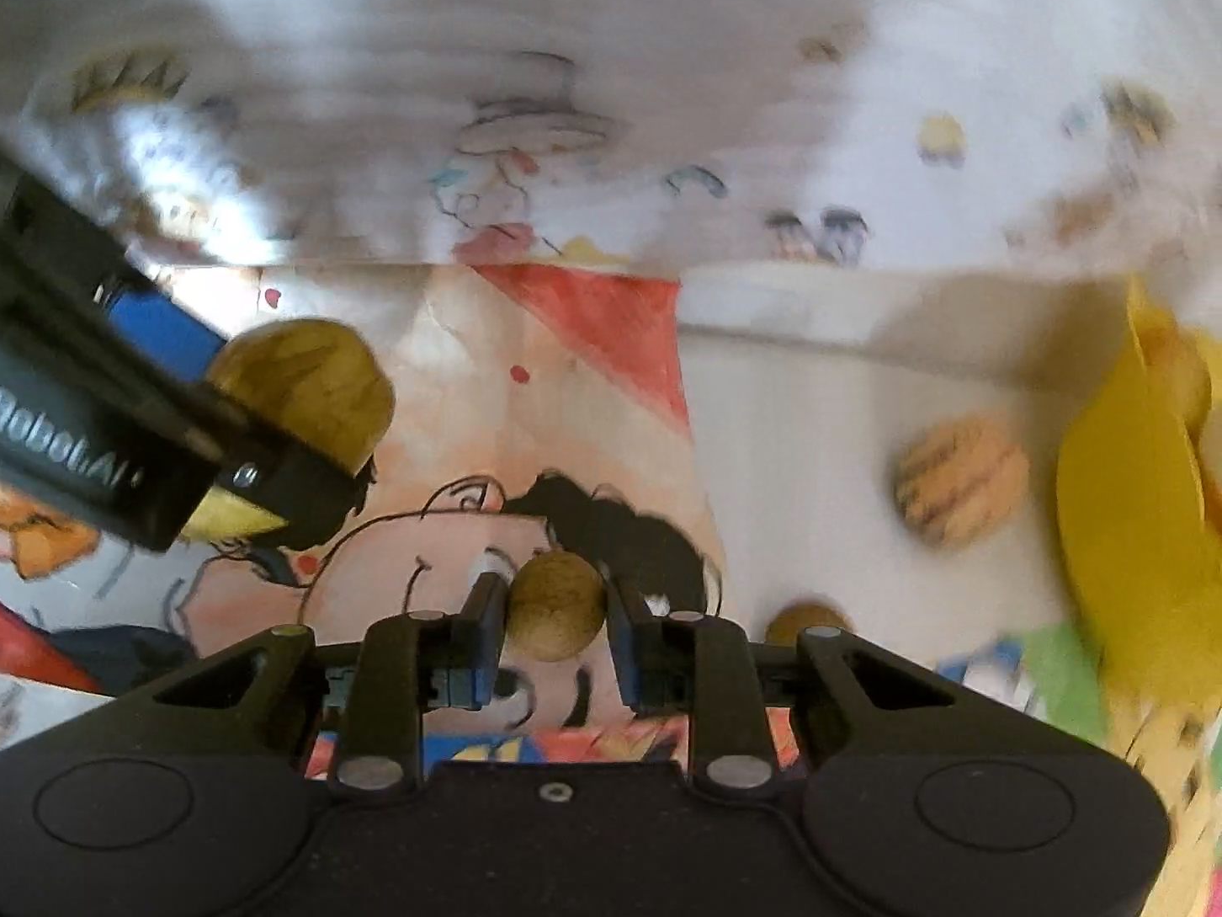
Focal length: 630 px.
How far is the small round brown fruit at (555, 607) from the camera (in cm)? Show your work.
Actual size ≈ 2.4 cm
Edges: (555, 551), (555, 661)
Size in pixels = 661 - 551 = 110 px
Distance = focal length · actual size / size in pixels = 630 · 2.4 / 110 = 13.7 cm
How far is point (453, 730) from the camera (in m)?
0.148
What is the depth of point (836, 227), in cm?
17.5
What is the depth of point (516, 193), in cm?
15.4
